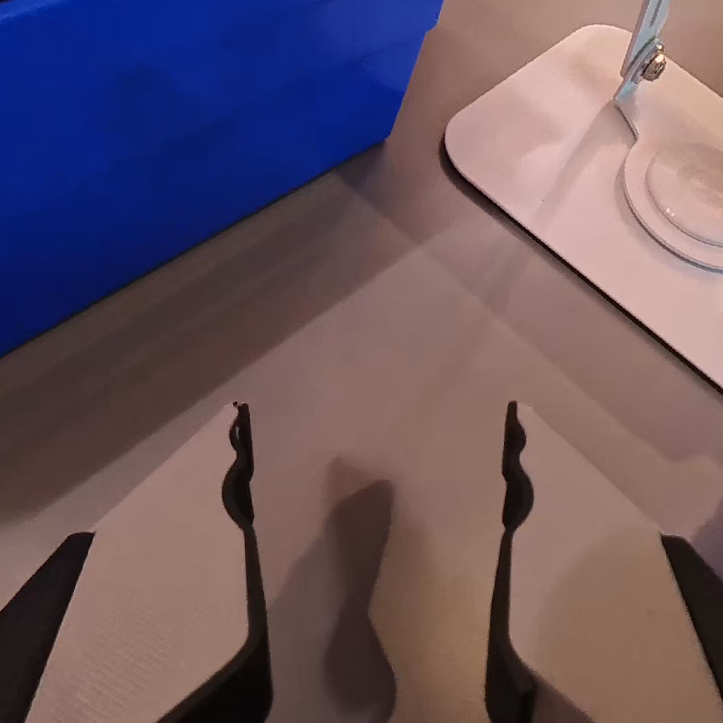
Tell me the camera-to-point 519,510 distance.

10.3 cm

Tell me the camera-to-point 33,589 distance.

7.7 cm

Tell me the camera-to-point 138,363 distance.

20.6 cm

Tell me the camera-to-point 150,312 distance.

21.7 cm

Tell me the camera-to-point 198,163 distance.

19.8 cm

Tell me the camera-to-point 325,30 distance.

19.7 cm

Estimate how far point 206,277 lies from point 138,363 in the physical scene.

4.4 cm

